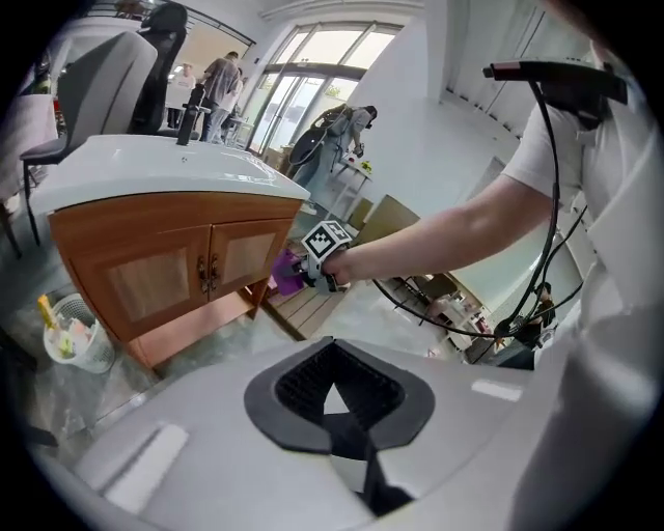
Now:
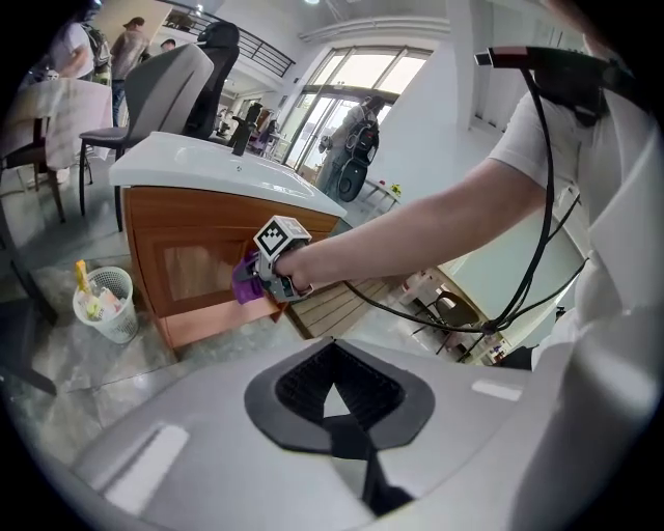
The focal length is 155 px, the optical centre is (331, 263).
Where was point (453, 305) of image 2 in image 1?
[432, 277]
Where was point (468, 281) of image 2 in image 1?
hidden
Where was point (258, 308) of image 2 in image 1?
[232, 308]
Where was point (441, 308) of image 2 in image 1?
[419, 281]
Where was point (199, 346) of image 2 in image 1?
[179, 359]
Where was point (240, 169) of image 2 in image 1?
[185, 160]
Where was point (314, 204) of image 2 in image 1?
[270, 189]
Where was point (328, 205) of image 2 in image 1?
[292, 189]
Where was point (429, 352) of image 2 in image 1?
[411, 323]
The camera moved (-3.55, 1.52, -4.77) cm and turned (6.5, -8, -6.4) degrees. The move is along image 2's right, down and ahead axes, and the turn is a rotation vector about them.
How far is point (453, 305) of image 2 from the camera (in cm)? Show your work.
In image 1: (432, 277)
Lens distortion: too large to triangulate
Depth ≈ 156.3 cm
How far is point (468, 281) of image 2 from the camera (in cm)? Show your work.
In image 1: hidden, so can't triangulate
Depth ≈ 201.6 cm
